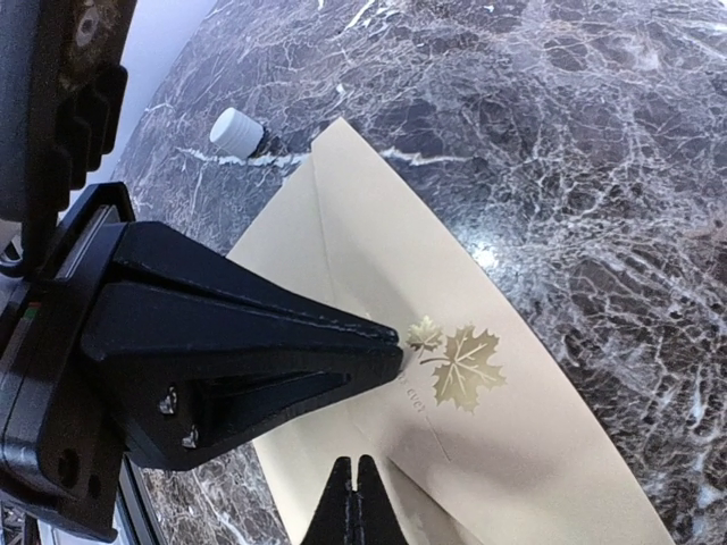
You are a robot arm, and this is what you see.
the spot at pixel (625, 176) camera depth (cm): 8.6
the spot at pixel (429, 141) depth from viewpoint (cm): 13.3
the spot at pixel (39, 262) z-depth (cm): 7.6
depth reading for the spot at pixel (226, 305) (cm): 8.5
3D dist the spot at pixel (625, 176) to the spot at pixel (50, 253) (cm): 15.4
